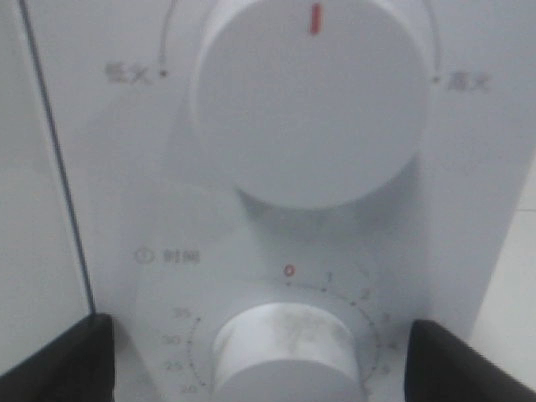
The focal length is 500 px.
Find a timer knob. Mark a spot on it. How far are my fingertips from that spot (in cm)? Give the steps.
Where the fingertips would meet: at (265, 352), depth ~ 12.0 cm
Timer knob: at (289, 397), depth ~ 11.0 cm
Ahead = object depth - fingertip depth = 11.0 - 12.0 = -1.0 cm
Right of the fingertips ~ 0.5 cm
Down from the fingertips ~ 0.7 cm
Distance = sqrt(ahead**2 + right**2 + down**2) = sqrt((-1.0)**2 + 0.5**2 + 0.7**2) = 1.3 cm
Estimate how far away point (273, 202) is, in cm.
8.4
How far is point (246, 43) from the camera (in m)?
0.070
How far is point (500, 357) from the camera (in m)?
0.270
